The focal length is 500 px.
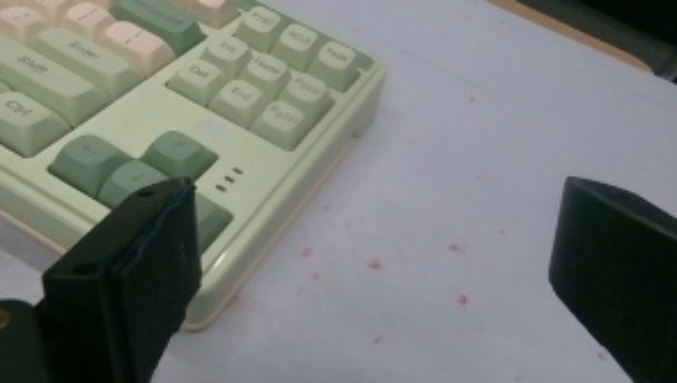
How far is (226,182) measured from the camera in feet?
0.56

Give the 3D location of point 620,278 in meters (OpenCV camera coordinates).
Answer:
(0.047, 0.014, 0.082)

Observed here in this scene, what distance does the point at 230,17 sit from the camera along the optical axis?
9.12 inches

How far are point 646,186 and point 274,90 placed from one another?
9.14 inches

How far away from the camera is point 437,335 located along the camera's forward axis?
0.593 feet

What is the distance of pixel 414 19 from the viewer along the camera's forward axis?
1.188 feet

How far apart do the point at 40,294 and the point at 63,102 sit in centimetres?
6.5

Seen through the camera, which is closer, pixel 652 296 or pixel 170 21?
pixel 652 296

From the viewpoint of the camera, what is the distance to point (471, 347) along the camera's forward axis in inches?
7.14

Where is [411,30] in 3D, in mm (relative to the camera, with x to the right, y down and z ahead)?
(51, -112, 348)

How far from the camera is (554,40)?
1.336 feet

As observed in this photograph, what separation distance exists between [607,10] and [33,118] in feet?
5.43

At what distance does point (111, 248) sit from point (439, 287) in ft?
0.49

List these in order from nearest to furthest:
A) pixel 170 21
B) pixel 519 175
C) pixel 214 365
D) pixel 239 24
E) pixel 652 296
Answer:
pixel 652 296 → pixel 214 365 → pixel 170 21 → pixel 239 24 → pixel 519 175

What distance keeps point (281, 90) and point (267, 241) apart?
0.07m

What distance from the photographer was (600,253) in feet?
0.28

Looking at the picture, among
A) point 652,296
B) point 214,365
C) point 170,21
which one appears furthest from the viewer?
point 170,21

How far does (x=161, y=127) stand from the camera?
0.592ft

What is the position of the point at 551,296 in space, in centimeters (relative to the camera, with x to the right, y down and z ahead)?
(9.0, 4.5, 21.1)

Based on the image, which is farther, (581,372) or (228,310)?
(581,372)

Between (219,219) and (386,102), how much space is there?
0.15m

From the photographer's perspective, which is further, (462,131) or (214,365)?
(462,131)

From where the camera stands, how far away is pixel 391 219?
21.5cm
